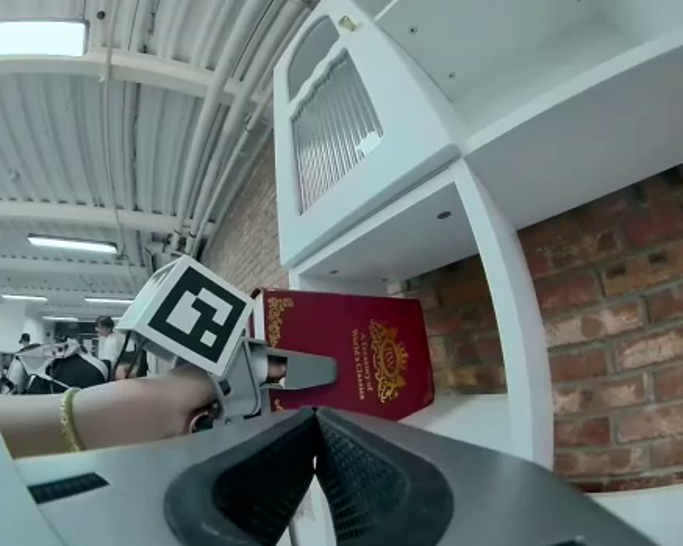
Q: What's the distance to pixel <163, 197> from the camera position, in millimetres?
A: about 2218 millimetres
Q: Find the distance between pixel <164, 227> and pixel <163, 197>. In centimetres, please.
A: about 40 centimetres
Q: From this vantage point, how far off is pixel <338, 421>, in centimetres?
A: about 9 centimetres
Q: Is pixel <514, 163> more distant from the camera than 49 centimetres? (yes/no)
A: no
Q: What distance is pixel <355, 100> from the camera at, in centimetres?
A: about 29 centimetres
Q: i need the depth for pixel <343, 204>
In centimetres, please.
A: about 28 centimetres
